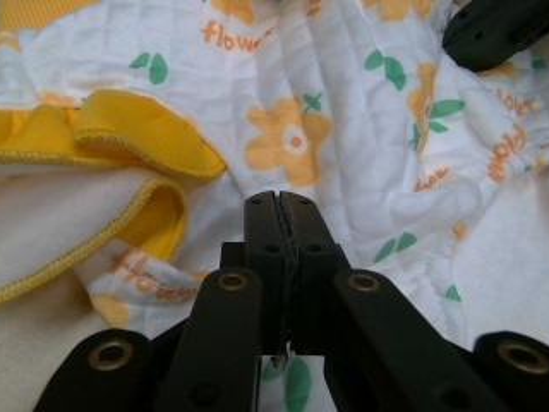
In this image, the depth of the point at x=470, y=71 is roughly 15.2 centimeters.
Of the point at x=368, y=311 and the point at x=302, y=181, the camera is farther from the point at x=302, y=181.
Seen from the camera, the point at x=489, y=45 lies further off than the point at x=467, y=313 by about 4.2 centimeters.
